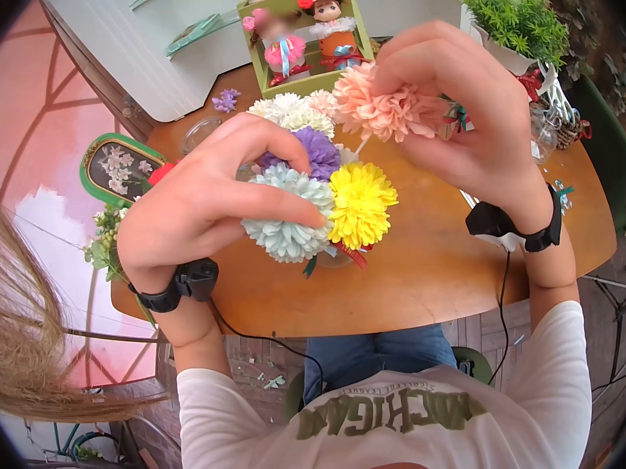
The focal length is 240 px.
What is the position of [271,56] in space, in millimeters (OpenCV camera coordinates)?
(-70, -290, 308)

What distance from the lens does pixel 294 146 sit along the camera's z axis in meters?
0.146

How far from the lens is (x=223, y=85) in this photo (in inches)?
25.08

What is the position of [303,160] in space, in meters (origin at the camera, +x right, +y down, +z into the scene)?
(-0.006, -0.049, 0.154)

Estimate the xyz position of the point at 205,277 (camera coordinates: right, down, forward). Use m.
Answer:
(-0.098, 0.039, 0.201)

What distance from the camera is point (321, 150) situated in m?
0.167

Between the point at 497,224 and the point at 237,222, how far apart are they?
0.216 m

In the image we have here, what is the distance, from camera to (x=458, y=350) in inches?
21.06

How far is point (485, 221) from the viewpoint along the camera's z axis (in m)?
0.179

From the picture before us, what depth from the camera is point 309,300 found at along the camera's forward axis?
321 mm

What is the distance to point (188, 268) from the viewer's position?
0.198m

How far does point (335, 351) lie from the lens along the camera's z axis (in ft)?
1.741

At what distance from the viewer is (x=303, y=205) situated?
14.5 centimetres
